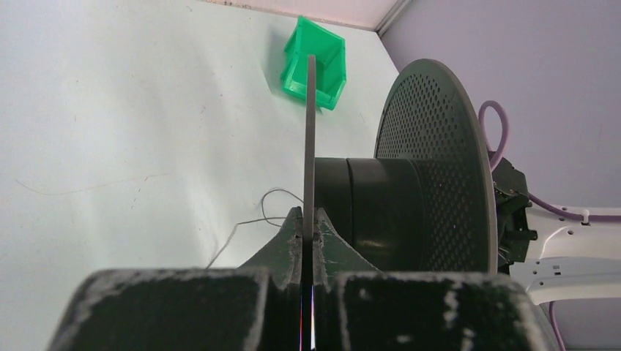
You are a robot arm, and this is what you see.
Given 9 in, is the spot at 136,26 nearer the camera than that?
No
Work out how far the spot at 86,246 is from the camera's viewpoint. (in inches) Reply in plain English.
About 15.0 in from the camera.
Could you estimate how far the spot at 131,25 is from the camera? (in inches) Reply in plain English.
About 21.8 in.
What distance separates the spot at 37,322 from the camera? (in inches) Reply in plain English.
The spot at 37,322 sits about 13.0 in away.
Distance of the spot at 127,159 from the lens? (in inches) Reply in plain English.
That's 17.7 in.
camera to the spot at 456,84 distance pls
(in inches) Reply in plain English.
The camera is 5.5 in from the spot at 456,84.
